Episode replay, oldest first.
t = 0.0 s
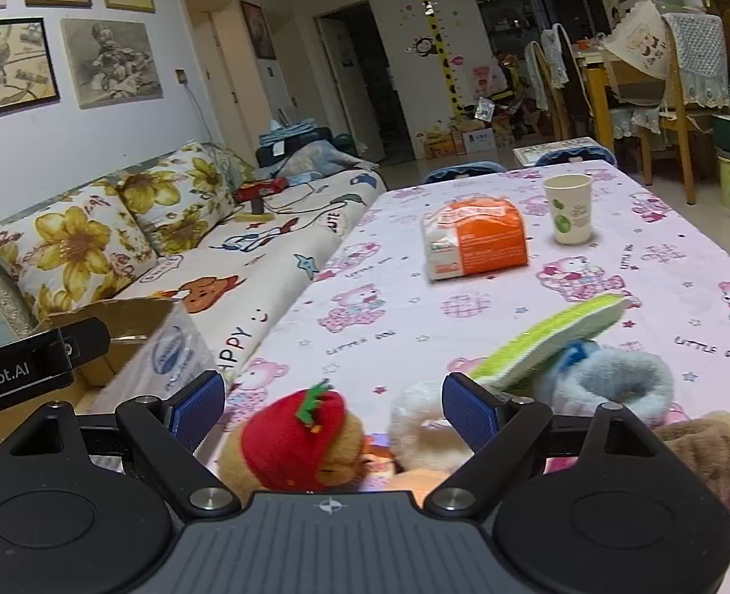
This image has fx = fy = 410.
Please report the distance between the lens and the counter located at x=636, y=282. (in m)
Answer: The distance between the lens and the counter located at x=636, y=282 is 0.343 m.
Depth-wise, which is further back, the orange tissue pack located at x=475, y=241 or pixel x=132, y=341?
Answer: Checking the orange tissue pack located at x=475, y=241 against pixel x=132, y=341, the farther from the camera turns out to be the orange tissue pack located at x=475, y=241.
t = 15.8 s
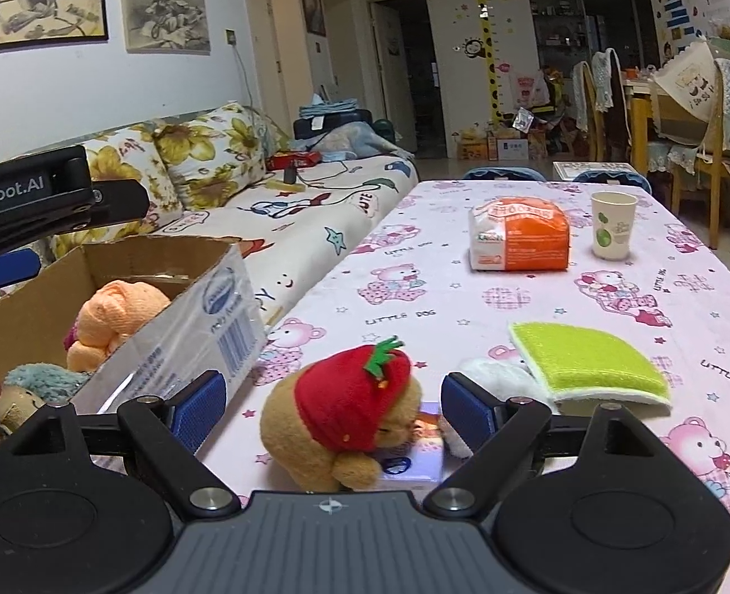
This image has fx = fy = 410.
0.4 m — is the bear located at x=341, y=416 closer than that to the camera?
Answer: yes
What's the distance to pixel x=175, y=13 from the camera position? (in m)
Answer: Measured from the camera, pixel x=175, y=13 is 1.325 m away.
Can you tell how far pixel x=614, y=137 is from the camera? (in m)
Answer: In this image, the depth of pixel x=614, y=137 is roughly 1.848 m.
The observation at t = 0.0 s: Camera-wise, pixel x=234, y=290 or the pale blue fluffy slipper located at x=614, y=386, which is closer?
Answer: Looking at pixel x=234, y=290 and the pale blue fluffy slipper located at x=614, y=386, what sits nearer the lens is the pale blue fluffy slipper located at x=614, y=386.
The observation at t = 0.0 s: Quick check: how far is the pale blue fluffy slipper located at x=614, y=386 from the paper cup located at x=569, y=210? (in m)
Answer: The pale blue fluffy slipper located at x=614, y=386 and the paper cup located at x=569, y=210 are 0.294 m apart.
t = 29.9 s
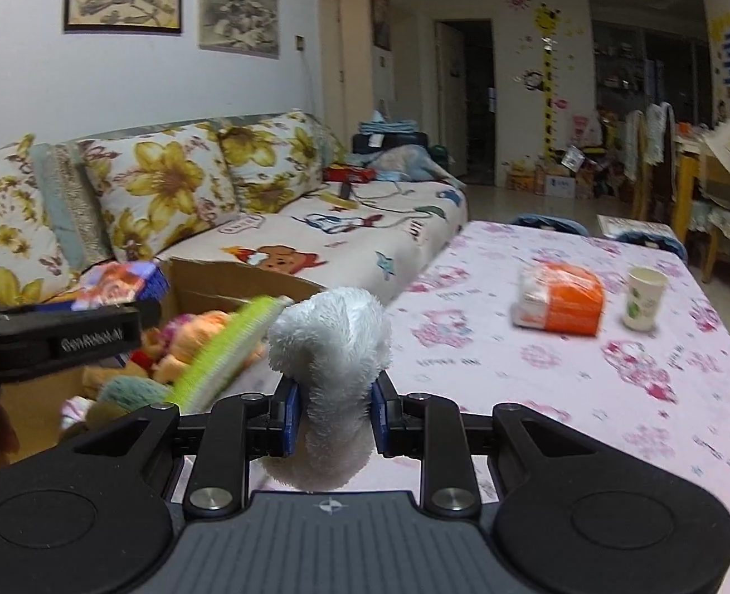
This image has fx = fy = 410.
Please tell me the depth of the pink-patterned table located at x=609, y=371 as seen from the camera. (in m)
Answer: The distance from the camera to the pink-patterned table located at x=609, y=371 is 0.355 m.
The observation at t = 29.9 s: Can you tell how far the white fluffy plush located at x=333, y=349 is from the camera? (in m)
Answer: The white fluffy plush located at x=333, y=349 has a depth from the camera of 0.101 m.
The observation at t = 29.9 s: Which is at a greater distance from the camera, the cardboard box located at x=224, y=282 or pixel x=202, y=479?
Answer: Checking the cardboard box located at x=224, y=282 against pixel x=202, y=479, the farther from the camera turns out to be the cardboard box located at x=224, y=282.
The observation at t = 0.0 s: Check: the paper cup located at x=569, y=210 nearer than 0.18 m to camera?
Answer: no
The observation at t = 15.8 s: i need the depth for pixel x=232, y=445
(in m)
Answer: The camera sees pixel x=232, y=445 at a depth of 0.255 m.
